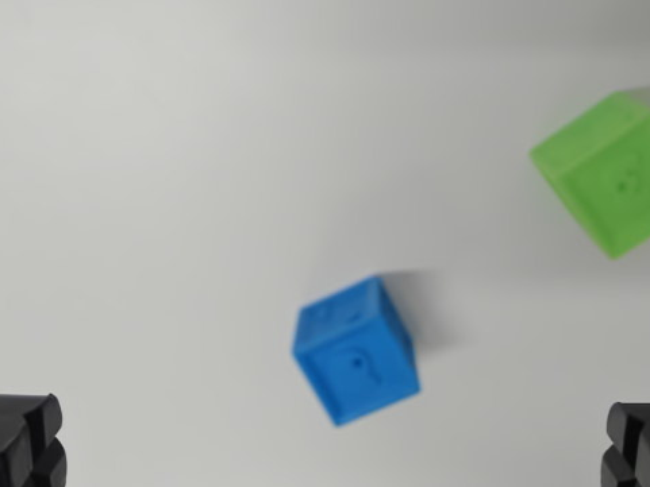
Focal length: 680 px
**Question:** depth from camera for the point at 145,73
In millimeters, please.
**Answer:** 371 millimeters.

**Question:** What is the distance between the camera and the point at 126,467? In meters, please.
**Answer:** 0.462 meters.

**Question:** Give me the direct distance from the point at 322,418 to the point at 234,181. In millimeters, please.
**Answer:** 164 millimeters.

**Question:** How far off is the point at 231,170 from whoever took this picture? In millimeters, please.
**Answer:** 387 millimeters.

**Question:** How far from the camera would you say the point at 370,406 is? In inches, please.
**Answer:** 14.7 inches.

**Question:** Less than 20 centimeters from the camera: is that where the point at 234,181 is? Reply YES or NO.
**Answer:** NO.

